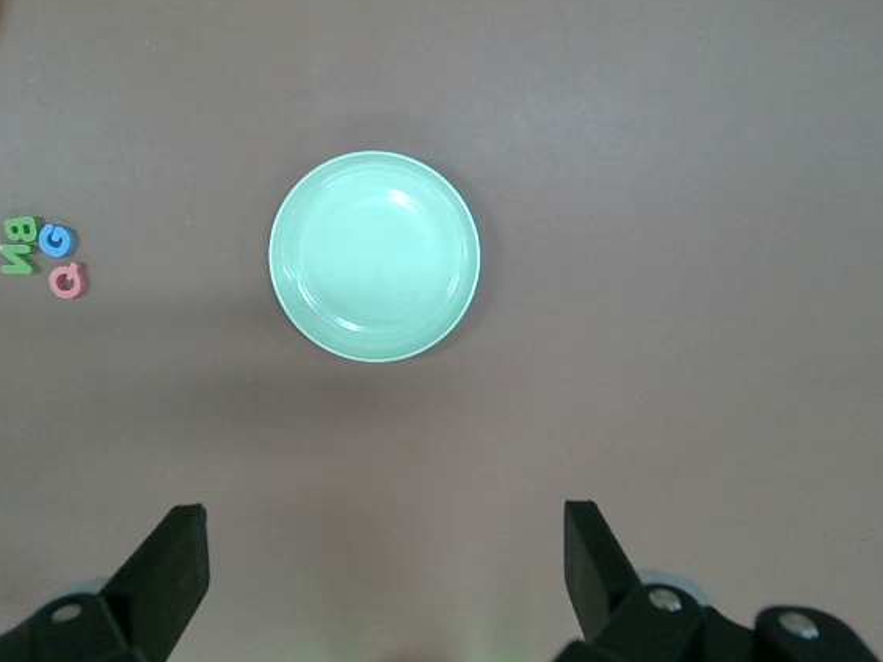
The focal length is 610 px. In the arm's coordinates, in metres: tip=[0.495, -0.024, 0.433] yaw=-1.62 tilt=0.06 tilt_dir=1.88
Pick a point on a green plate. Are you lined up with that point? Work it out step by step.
Green plate: pixel (372, 258)
Spot straight below the gripper: (434, 293)
Offset right in the picture ≈ -0.060 m
Offset up in the picture ≈ 0.035 m
Picture right, in the arm's axes = (cos(yaw), sin(yaw)) = (cos(-1.62), sin(-1.62)) = (-0.049, -0.999)
Picture up, in the arm's axes = (-sin(yaw), cos(yaw)) = (0.999, -0.049)
Move = offset right * picture right + offset up * picture up = -0.060 * (-0.049, -0.999) + 0.035 * (0.999, -0.049) = (0.038, 0.058) m
Goal = tip + move = (0.495, -0.024) + (0.038, 0.058) = (0.533, 0.034) m
Length of the move = sqrt(0.038^2 + 0.058^2) = 0.069 m
Lined up (within 0.02 m)? 0.069 >= 0.02, so no
